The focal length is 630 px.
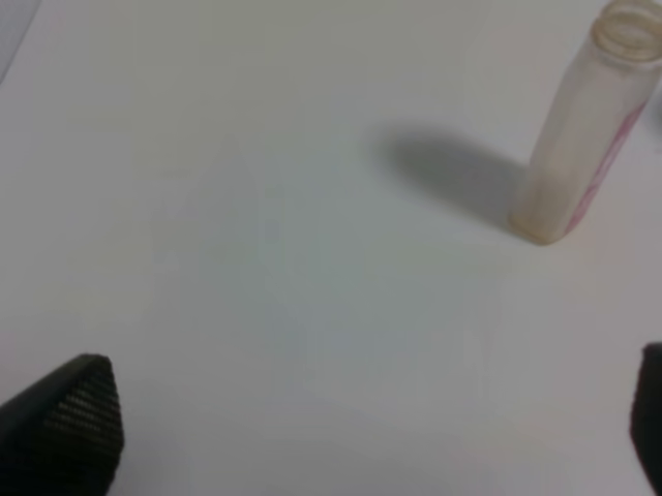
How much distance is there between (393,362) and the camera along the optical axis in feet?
1.218

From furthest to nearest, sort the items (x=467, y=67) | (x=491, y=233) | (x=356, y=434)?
(x=467, y=67)
(x=491, y=233)
(x=356, y=434)

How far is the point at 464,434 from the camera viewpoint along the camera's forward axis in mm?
344

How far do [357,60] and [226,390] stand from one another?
318 mm

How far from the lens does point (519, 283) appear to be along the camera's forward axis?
40.9 centimetres

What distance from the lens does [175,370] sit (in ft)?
1.199

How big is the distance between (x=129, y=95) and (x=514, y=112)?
312 millimetres

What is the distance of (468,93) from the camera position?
20.56 inches

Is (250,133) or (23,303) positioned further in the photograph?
(250,133)

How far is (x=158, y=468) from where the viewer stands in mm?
330

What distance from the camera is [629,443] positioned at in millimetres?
343

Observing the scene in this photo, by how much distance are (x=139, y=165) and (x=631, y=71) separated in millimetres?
330

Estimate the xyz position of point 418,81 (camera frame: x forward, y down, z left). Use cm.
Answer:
(53.0, -13.7, -7.4)

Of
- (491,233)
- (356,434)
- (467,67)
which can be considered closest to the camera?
(356,434)

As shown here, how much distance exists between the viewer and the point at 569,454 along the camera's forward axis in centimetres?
33.8

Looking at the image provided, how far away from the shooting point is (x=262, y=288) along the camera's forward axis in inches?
15.87

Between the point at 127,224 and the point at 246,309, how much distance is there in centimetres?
11.0

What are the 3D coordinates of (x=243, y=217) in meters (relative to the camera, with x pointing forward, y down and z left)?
(0.440, -0.019, 0.060)

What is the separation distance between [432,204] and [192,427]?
0.223 metres

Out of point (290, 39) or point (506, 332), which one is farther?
point (290, 39)

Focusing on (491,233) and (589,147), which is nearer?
(589,147)

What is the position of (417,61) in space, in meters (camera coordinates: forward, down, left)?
(0.546, -0.158, -0.076)

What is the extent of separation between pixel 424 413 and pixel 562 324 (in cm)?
10.8
